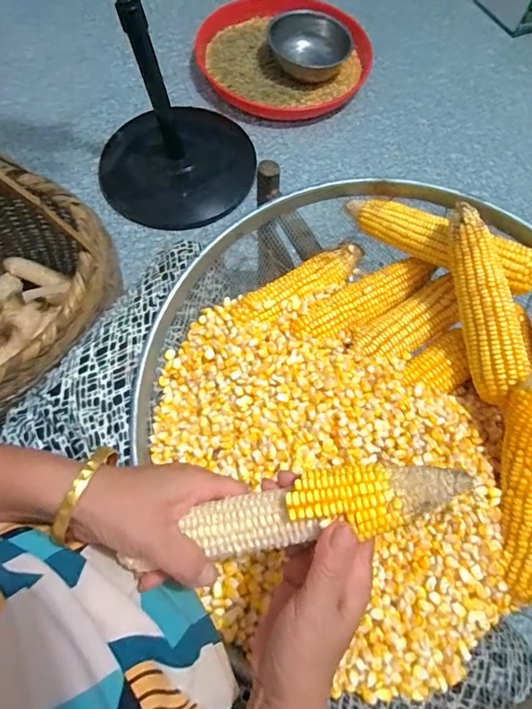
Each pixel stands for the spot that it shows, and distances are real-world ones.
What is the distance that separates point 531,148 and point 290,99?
2.036 feet

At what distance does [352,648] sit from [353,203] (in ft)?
1.437

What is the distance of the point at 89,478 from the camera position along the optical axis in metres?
0.301

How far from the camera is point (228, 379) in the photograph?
18.55 inches

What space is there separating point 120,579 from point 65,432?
14.1 cm

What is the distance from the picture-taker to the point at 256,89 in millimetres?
1042

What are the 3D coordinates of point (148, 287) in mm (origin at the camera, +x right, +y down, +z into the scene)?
(-132, -79, 501)

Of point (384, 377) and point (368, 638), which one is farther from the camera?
point (384, 377)

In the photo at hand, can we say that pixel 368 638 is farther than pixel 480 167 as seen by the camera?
No

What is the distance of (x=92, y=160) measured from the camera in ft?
3.242

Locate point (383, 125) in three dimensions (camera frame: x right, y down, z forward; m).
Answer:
(0.300, -0.585, 1.038)

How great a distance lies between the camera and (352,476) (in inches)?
11.86

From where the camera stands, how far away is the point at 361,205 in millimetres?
509

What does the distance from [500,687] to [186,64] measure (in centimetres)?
132.0

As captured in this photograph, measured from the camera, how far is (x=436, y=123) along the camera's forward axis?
1.044 meters

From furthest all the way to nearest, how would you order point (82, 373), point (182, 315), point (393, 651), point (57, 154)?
point (57, 154) > point (182, 315) > point (82, 373) > point (393, 651)

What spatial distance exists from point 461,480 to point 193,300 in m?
0.339

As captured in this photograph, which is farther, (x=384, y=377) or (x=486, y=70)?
(x=486, y=70)

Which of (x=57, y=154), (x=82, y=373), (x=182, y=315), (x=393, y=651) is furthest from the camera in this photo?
(x=57, y=154)

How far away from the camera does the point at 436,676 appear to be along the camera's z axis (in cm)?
39.8

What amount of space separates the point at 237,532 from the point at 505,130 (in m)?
1.185

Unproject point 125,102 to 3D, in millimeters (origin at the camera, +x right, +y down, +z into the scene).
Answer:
(-353, -637, 1052)

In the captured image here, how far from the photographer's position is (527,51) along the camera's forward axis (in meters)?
1.102
